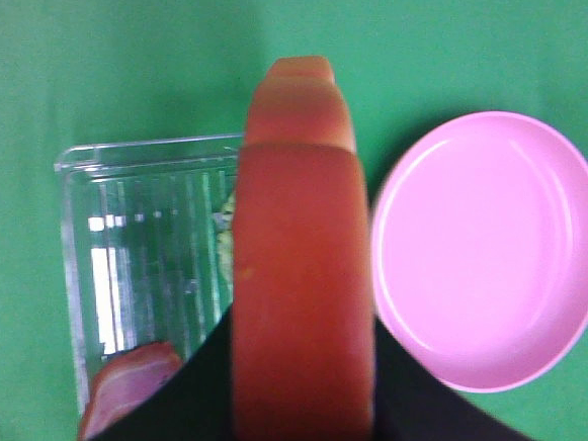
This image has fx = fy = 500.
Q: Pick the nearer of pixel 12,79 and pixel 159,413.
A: pixel 159,413
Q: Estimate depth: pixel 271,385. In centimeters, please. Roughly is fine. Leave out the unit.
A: 6
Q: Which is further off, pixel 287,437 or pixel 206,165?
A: pixel 206,165
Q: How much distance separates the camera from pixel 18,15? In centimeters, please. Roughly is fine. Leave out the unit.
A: 30
